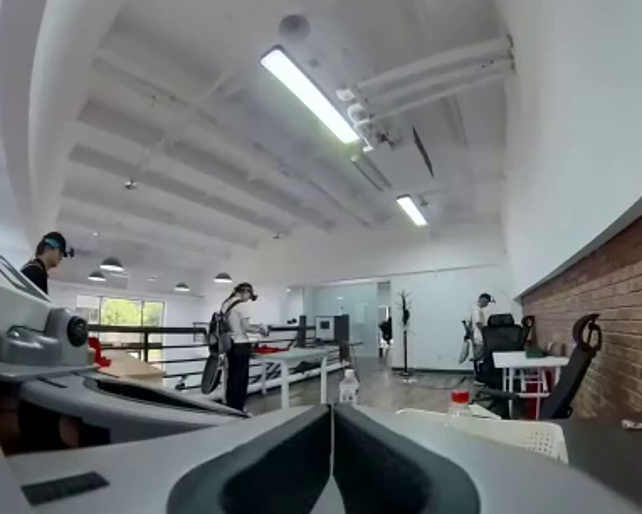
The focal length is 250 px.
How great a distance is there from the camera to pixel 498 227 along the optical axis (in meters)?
4.443

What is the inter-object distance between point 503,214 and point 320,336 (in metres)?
3.996

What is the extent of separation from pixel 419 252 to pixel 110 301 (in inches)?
276.70

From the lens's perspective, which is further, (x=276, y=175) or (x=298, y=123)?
(x=276, y=175)

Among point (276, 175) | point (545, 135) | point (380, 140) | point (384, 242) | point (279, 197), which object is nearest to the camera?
point (545, 135)

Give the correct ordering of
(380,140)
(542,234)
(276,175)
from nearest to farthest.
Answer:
(542,234), (380,140), (276,175)

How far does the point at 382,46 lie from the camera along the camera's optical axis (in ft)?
5.812

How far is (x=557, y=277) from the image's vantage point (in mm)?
1706

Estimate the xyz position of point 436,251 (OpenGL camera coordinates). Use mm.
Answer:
(2449, 151, -5094)

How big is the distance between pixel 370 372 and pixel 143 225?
20.600 ft

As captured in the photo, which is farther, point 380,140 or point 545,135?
point 380,140

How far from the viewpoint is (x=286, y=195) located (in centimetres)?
516.4

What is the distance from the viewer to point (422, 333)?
190.07 inches

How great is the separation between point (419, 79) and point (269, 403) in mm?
4041

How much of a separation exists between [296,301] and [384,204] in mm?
2941

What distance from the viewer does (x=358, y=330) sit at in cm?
556.7

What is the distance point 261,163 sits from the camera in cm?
403.1

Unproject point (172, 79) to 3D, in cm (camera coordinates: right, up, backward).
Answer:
(-155.4, 187.3, -218.8)

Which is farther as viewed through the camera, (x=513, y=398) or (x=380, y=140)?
(x=380, y=140)

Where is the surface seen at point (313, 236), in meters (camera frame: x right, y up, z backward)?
(-0.201, 0.559, -6.684)

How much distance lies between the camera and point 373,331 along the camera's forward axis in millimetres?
5420

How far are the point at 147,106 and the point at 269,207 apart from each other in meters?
3.212

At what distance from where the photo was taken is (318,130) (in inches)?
122.20
